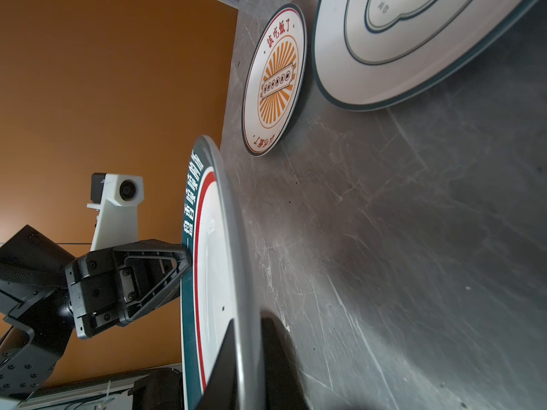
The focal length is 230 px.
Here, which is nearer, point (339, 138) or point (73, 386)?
point (339, 138)

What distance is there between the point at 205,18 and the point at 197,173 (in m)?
0.55

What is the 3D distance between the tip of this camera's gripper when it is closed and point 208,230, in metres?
0.10

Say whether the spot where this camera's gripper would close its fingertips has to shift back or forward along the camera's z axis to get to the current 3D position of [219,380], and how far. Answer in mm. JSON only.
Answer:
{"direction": "back", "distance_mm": 32}

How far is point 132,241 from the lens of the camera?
0.791 feet

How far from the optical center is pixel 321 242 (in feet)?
0.75

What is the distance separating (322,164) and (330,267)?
93mm

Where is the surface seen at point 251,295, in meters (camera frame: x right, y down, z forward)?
(-0.007, 0.026, 0.072)

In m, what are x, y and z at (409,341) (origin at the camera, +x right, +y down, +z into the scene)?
(0.083, 0.079, 0.155)

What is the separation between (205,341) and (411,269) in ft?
0.52

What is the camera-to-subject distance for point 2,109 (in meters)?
0.41

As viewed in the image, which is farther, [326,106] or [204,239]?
[326,106]

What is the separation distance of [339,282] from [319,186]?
8.7 centimetres

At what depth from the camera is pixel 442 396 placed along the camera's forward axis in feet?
0.46

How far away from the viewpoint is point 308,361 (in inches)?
9.23

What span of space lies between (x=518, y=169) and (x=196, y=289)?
0.704ft

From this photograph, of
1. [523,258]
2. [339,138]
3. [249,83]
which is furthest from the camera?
[249,83]

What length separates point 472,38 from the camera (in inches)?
4.87

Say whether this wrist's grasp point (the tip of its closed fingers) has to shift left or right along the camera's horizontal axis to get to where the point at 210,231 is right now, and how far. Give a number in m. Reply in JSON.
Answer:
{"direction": "left", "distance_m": 0.038}

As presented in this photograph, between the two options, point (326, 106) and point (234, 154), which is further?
point (234, 154)

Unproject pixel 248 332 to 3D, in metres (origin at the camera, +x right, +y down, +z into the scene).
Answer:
(-0.008, 0.034, 0.066)

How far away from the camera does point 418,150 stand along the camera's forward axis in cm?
15.8

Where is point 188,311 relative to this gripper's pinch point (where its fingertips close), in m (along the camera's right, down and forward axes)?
(-0.067, 0.042, 0.109)

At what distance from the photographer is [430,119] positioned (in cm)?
15.2

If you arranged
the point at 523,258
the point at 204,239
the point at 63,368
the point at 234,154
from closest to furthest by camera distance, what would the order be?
1. the point at 523,258
2. the point at 204,239
3. the point at 234,154
4. the point at 63,368

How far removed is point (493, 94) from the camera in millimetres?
128

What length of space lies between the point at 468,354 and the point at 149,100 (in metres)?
0.63
